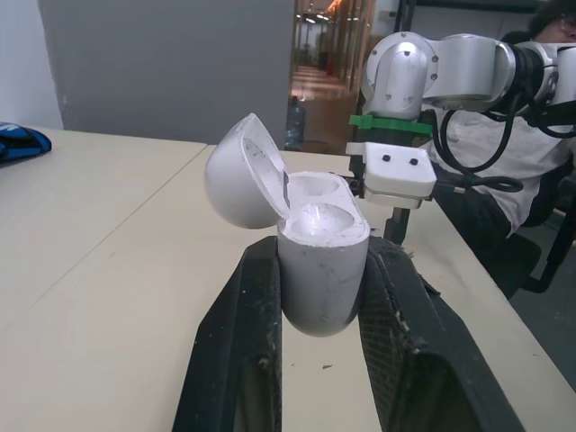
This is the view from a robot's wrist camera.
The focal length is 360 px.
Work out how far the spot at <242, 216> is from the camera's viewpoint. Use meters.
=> Close to 0.080m.
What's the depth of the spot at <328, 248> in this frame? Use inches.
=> Depth: 2.8in.
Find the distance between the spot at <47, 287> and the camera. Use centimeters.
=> Close to 27.1cm.
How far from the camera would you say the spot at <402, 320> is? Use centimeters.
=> Approximately 6.2cm.
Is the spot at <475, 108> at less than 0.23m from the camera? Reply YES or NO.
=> NO
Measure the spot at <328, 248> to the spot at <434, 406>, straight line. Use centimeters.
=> I get 3.3cm.
